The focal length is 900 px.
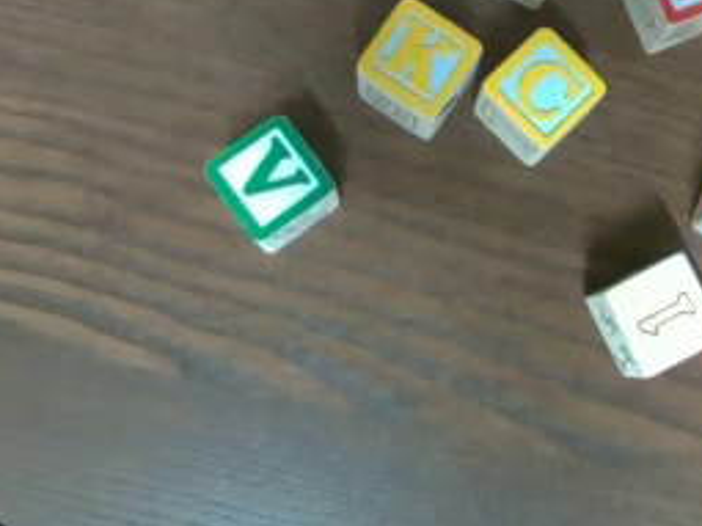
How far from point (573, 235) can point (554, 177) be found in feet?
0.07

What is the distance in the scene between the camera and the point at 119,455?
0.987ft

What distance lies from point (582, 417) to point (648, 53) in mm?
130

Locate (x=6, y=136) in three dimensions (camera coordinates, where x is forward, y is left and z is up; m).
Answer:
(0.314, 0.115, 0.043)

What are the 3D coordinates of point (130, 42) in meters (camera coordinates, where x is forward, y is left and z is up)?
(0.316, 0.075, 0.076)

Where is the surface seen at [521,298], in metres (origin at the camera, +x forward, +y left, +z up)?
(0.302, -0.059, -0.012)

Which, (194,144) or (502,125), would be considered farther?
(194,144)

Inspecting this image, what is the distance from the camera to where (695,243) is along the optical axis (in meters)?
0.30

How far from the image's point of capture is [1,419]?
0.30 meters

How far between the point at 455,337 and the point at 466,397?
2.1cm

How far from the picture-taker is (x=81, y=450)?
30.2 centimetres

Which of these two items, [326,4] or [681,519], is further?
[326,4]

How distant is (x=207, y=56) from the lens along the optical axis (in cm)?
31.4

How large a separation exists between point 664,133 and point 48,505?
0.24 m

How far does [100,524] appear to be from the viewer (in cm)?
29.9

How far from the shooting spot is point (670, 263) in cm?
27.1

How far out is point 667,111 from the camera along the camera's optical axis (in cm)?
30.6

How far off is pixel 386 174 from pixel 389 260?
2.9 centimetres

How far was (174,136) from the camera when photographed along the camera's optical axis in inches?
12.27

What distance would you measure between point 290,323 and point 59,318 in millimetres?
76
